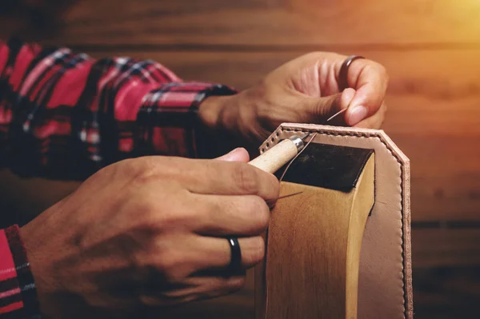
The scene depth at the black leather patch is 36.3 centimeters.
The wooden awl handle sits 36.7 centimeters from the camera.
The surface at (335, 137) has a depth from the camera of 38.4 centimeters.
The black ring @ (234, 256) has a depth from the camera of 35.4 centimeters.
